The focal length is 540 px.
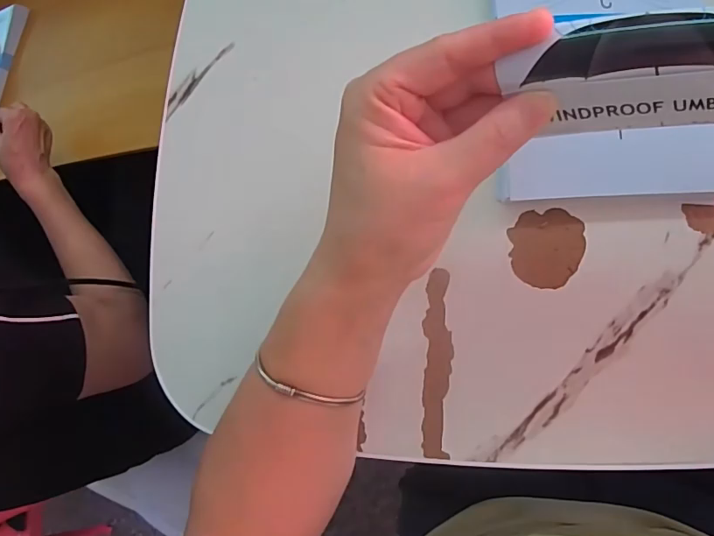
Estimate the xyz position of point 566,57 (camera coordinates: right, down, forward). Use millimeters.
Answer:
(73, -79, 176)

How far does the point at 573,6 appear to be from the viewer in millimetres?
256

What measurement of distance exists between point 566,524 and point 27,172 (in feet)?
2.075

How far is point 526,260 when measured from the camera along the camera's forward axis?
26.9 cm

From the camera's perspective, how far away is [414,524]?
45.4 cm

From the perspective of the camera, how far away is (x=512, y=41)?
179 millimetres

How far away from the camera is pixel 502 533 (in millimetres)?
339

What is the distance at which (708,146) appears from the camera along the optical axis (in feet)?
0.749

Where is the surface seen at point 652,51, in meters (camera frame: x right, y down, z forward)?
(0.100, -0.079, 0.158)

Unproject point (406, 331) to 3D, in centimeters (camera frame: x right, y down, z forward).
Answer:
(2.7, 3.4, 29.0)

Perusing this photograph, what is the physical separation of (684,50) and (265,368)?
8.74 inches

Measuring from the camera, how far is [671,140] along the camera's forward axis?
0.236 metres

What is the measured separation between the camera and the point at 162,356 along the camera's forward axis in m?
0.347

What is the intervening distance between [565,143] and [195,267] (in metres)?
0.233

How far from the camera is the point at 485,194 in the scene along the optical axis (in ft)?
0.908
